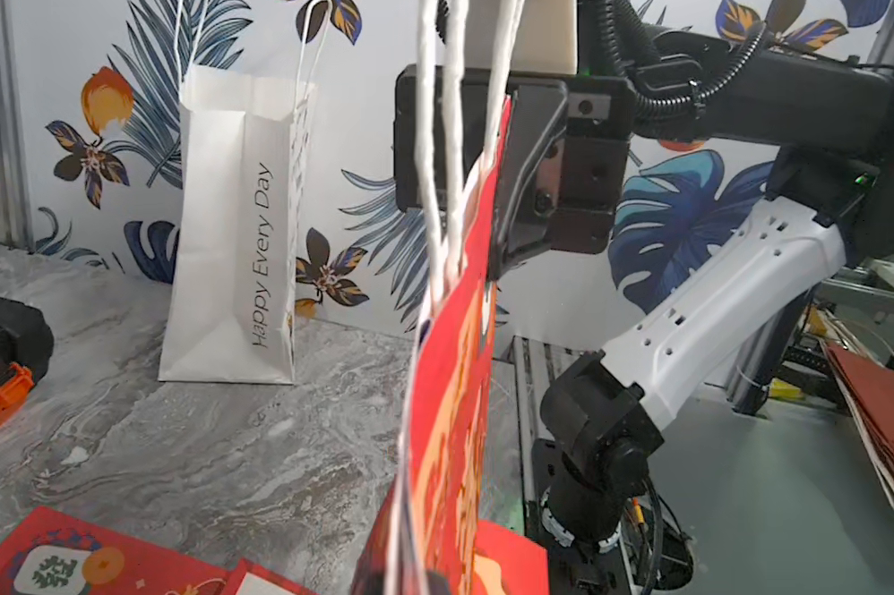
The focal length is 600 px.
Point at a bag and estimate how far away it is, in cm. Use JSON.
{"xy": [228, 171], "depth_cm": 57.6}
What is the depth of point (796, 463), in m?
0.691
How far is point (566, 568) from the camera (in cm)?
49.7
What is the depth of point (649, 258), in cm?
76.6
